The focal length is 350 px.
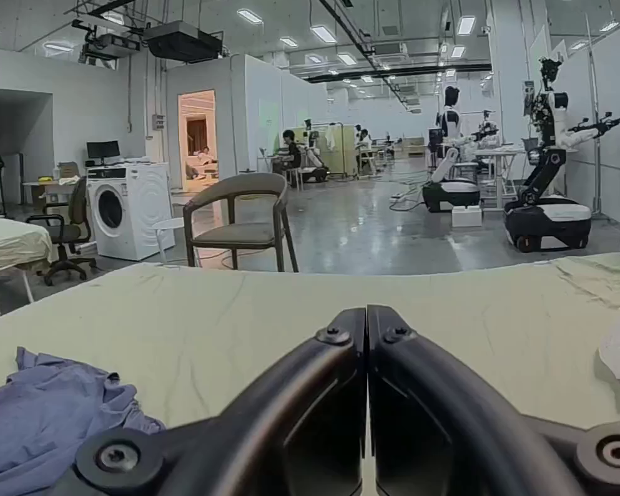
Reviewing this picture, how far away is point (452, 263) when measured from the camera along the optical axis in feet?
8.301

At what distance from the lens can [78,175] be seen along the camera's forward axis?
6.678 metres

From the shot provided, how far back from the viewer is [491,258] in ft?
8.098

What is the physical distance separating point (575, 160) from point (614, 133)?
1045 millimetres

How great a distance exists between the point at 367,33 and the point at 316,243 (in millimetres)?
6794

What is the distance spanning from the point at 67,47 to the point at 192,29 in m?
3.344

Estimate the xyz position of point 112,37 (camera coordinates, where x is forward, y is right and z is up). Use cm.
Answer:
(606.7, -452.8, 414.4)

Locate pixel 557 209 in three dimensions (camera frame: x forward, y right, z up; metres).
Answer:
(2.233, 1.855, 0.203)

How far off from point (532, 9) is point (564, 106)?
4339mm

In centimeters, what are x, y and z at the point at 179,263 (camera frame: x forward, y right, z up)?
(300.8, -112.9, -17.4)

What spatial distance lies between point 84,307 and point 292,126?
748.9 centimetres

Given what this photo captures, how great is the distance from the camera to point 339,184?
742.1cm

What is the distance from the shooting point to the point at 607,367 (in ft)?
1.642

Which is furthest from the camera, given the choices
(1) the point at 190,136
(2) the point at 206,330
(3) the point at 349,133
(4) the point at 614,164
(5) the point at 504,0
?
(1) the point at 190,136

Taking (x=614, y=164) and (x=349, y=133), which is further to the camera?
(x=349, y=133)

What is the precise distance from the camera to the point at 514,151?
3.322 metres

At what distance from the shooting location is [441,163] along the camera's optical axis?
157.58 inches

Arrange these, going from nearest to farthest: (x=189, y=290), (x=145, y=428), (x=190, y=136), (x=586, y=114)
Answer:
1. (x=145, y=428)
2. (x=189, y=290)
3. (x=586, y=114)
4. (x=190, y=136)

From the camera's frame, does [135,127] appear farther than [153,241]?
Yes

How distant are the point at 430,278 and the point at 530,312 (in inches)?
14.78

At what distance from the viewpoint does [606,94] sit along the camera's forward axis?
2195 mm

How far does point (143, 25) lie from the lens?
677.3cm

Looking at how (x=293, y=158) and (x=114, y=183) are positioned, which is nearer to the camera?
(x=114, y=183)
